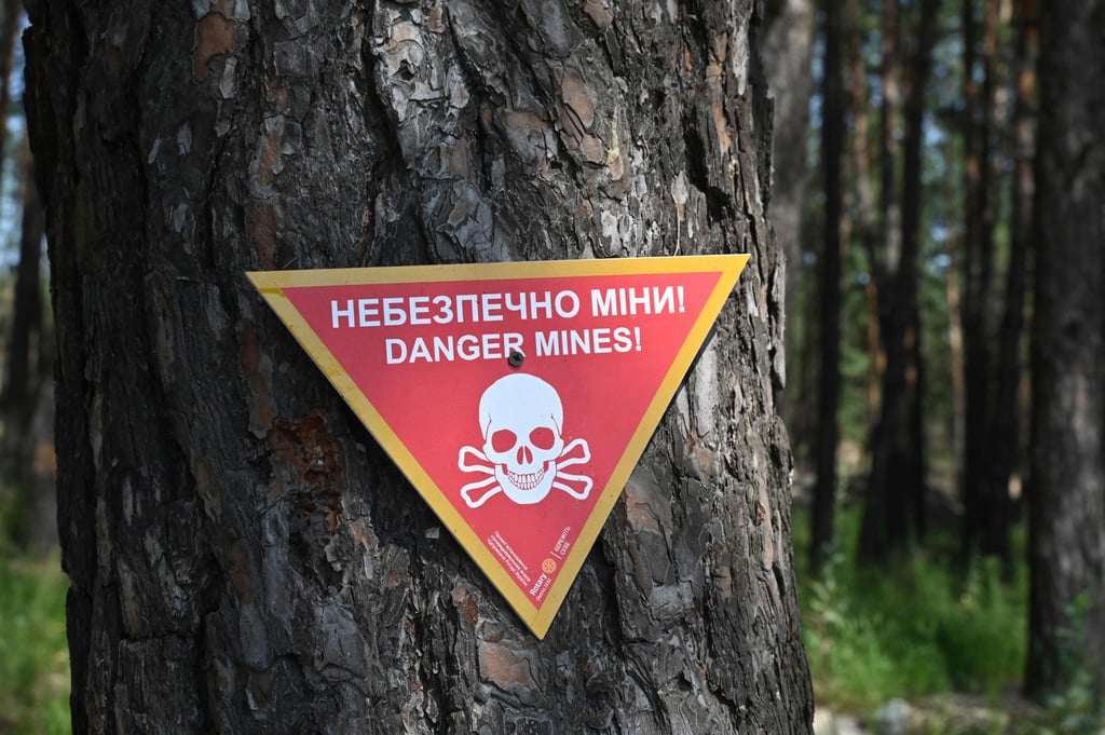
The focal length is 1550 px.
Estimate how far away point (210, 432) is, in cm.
84.2
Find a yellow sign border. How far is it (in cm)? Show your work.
Position in the image: (507, 272)
Edges: (250, 281), (662, 413)
Size in pixels = sqrt((662 - 250)^2 + (413 - 281)^2) = 433 px
Real size ≈ 24.0 cm
Distance from the camera = focal length * real size / size in pixels = 1550 * 24.0 / 433 = 85.9 cm
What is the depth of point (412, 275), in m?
0.85
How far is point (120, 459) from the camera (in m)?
0.86
